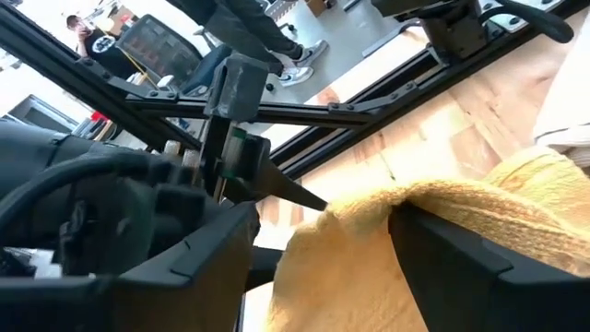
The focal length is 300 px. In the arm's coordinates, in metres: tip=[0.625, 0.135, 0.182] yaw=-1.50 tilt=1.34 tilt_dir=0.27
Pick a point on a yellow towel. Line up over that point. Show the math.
Yellow towel: at (370, 207)
Going straight down, the gripper lands at: (323, 217)
Error right in the picture ≈ 0.019 m
Error up in the picture ≈ -0.007 m (measured in the arm's xy plane; from this camera angle, the point appears above the landing spot)
Picture right, in the arm's axes = (cos(yaw), sin(yaw)) = (cos(-1.50), sin(-1.50)) = (0.071, -0.997)
Picture up, in the arm's axes = (-sin(yaw), cos(yaw)) = (0.997, 0.071)
Move = error right * picture right + error up * picture up = 0.019 * (0.071, -0.997) + (-0.007) * (0.997, 0.071) = (-0.006, -0.019) m
New position = tip + move = (0.625, 0.135) + (-0.006, -0.019) = (0.619, 0.116) m
Length of the move = sqrt((-0.006)^2 + (-0.019)^2) = 0.01992 m
Lined up already (within 0.02 m)? 0.01992 < 0.02, so yes
